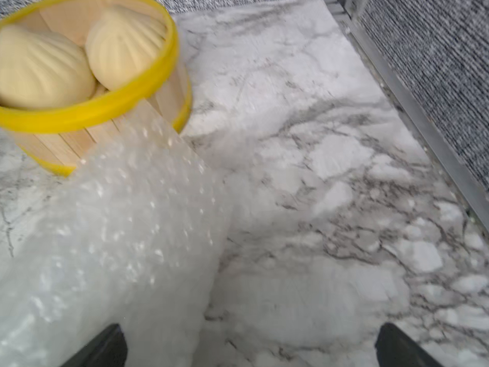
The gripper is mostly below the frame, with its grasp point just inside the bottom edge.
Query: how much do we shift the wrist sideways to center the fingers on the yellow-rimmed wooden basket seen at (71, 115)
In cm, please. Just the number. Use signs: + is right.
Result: -12.2
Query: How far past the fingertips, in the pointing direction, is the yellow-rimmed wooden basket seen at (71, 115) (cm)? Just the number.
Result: 11.3
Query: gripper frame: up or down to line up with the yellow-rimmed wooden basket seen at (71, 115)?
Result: up
